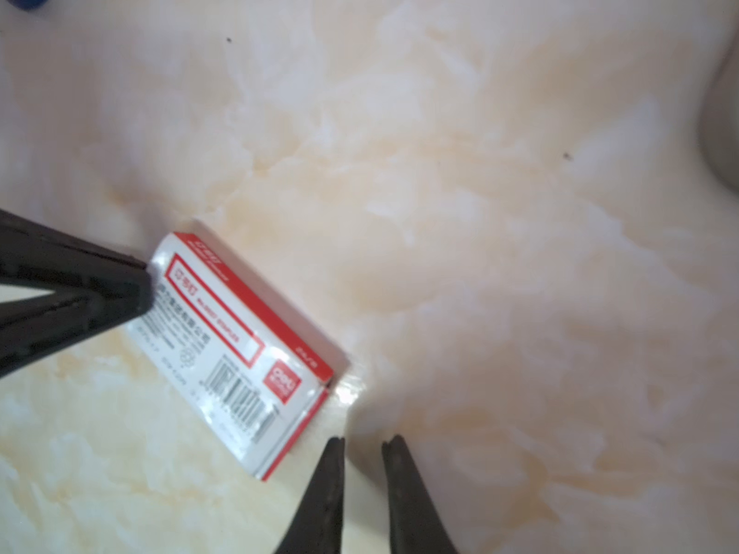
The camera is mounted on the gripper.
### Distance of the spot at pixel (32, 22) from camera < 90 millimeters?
no

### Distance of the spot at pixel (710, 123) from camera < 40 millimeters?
no

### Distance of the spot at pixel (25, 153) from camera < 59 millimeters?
no

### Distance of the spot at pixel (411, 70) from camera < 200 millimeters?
yes

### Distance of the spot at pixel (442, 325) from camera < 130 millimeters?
yes

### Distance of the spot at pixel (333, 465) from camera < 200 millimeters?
yes

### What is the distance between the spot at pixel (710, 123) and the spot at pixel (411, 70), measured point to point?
72 millimeters

